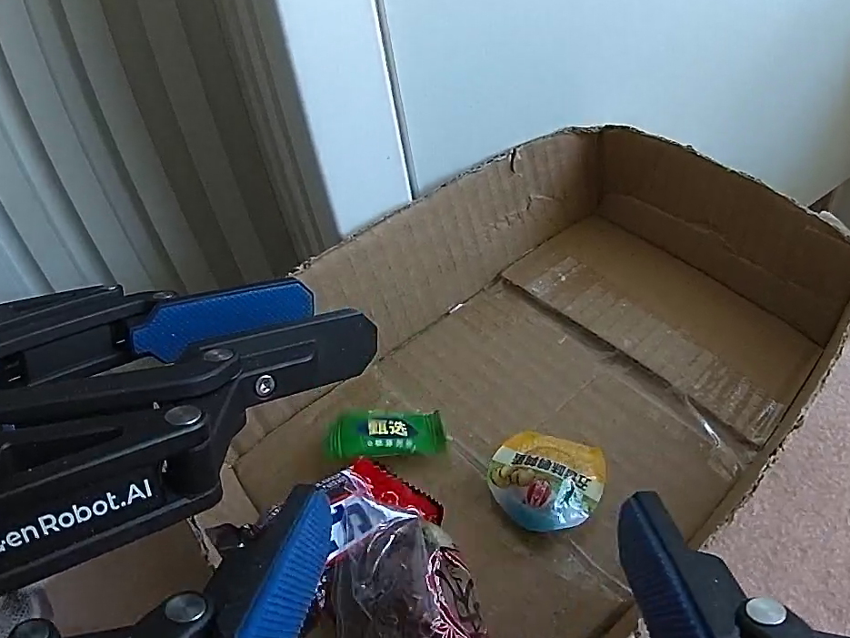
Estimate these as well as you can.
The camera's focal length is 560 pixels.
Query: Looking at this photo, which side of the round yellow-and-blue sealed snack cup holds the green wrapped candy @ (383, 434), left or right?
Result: Left
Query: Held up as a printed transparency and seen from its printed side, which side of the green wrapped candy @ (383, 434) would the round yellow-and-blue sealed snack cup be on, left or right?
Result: Right
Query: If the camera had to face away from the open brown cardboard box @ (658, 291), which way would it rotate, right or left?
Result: Left
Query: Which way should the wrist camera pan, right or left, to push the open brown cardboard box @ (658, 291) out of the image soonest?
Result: Left
